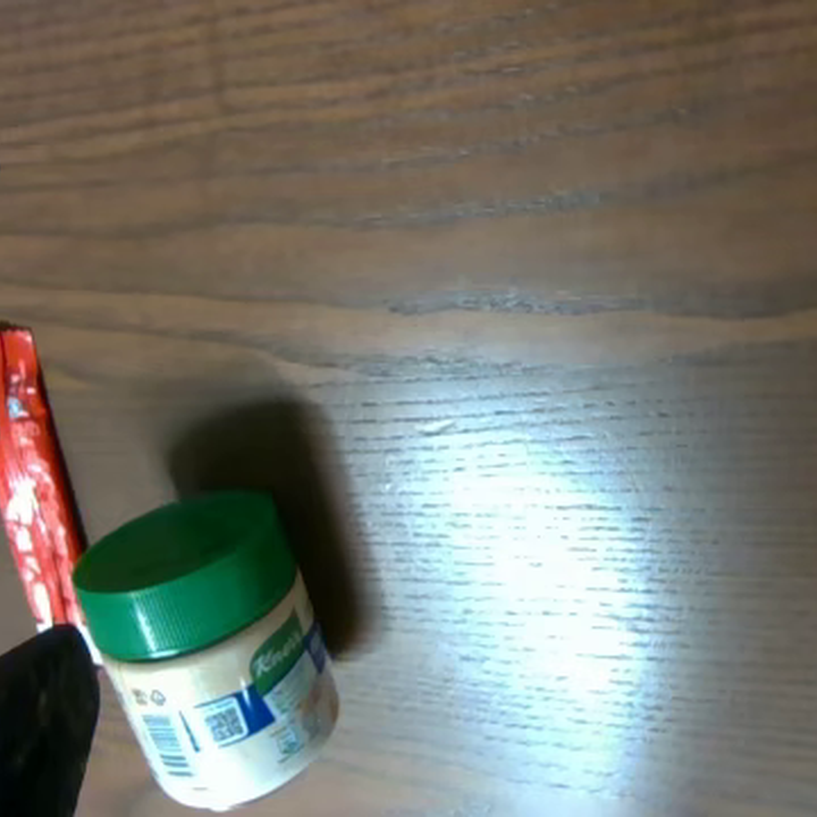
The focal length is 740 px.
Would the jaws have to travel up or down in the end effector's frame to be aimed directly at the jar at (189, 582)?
Down.

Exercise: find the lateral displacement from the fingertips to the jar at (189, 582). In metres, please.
Left: 0.075 metres.

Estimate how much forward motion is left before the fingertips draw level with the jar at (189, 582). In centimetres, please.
9.9 centimetres.

